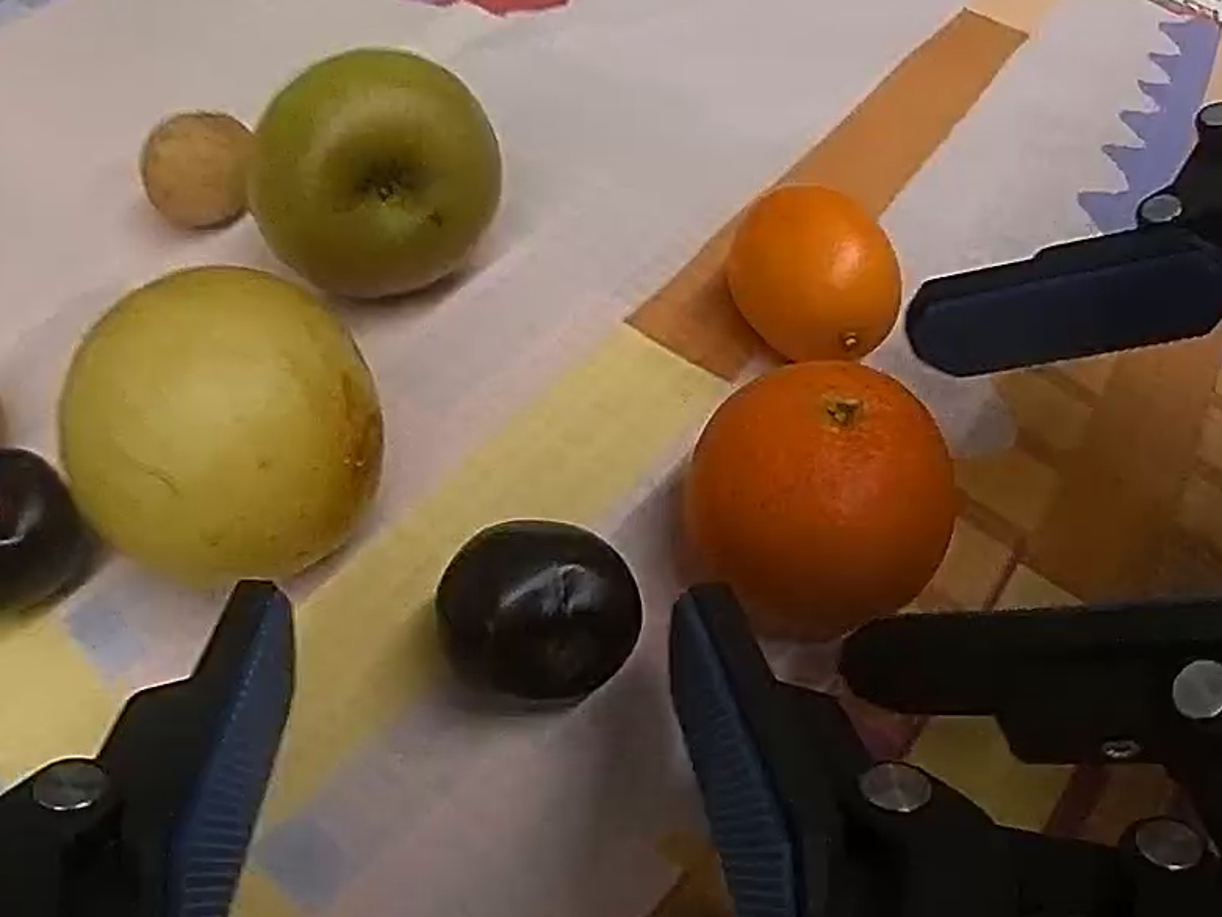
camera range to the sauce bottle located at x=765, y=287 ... not found
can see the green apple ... yes
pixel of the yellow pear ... x=219, y=442
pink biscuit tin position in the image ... pink biscuit tin not found
